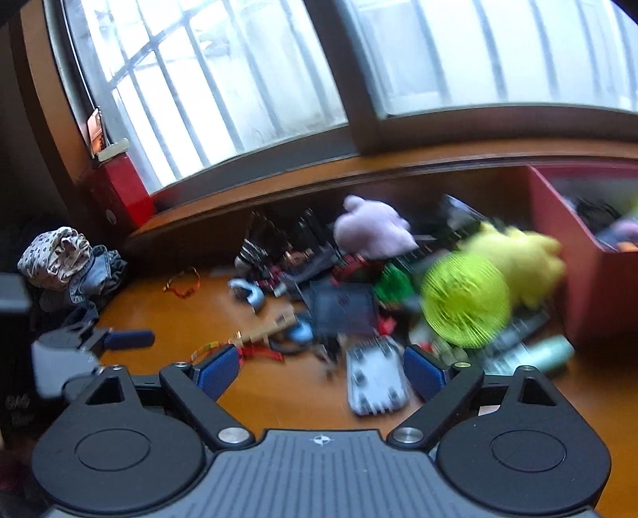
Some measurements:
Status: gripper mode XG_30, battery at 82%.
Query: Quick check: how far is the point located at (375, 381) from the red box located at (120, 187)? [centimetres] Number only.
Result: 70.3
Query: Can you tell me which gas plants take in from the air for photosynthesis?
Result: Plants take in carbon dioxide for photosynthesis.
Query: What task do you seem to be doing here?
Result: Possibly sorting or picking up small items
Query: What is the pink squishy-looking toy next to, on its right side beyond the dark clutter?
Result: It is near a yellow toy that sits to its right.
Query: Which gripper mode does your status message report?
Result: The status message reports gripper mode XG_30.
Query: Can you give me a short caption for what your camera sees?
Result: A robot gripper faces a cluttered wooden surface of small toys and odds and ends beneath a barred window.
